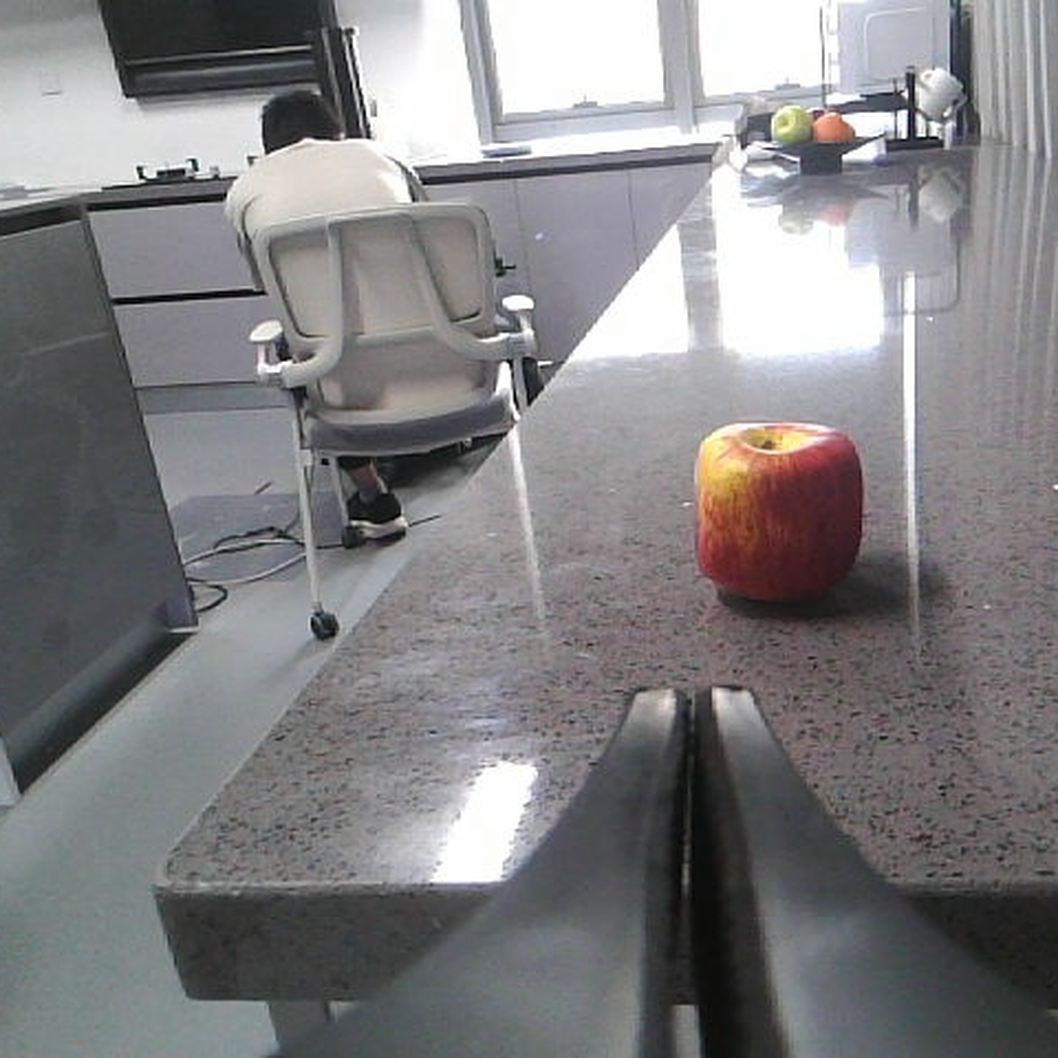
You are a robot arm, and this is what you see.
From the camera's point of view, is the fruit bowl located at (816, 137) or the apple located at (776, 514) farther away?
fruit bowl
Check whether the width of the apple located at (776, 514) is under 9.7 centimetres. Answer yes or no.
yes
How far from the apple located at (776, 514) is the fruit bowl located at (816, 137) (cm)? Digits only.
198
